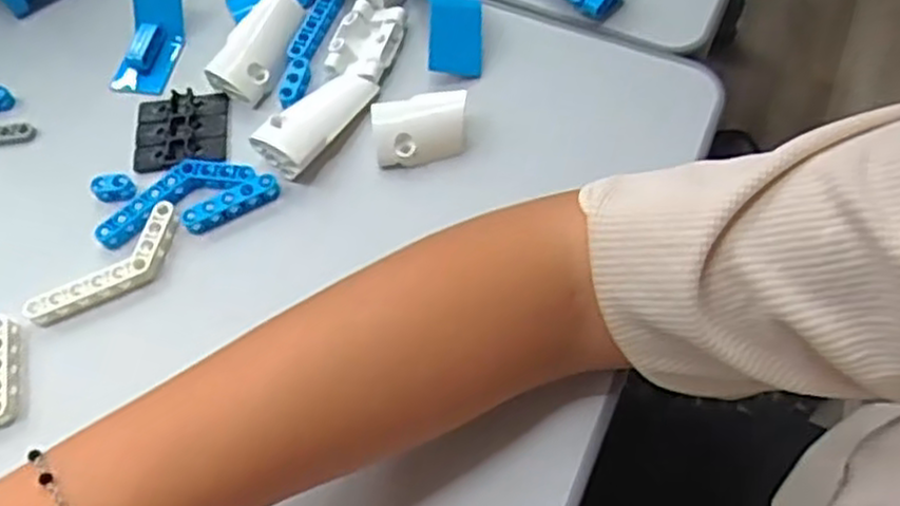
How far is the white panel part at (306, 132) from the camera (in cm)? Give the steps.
Edge pixels: (268, 162), (356, 73)
Physical span ≈ 6.6 cm
Apparent span = √((356 − 268)² + (162 − 73)²) = 125 px
Focal length ≈ 790 px
Distance from the camera = focal length × physical span / apparent span = 790 × 6.6 / 125 = 41.7 cm
